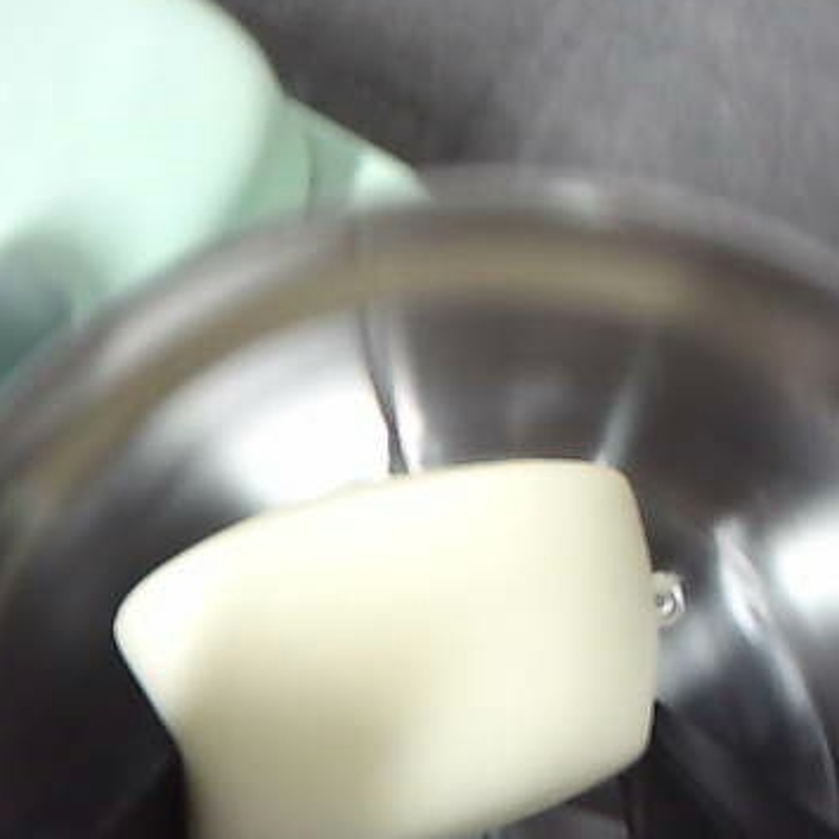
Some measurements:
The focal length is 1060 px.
The overall length of the smooth white bun works out to two inches.
The small steamer has a depth from the camera of five inches.
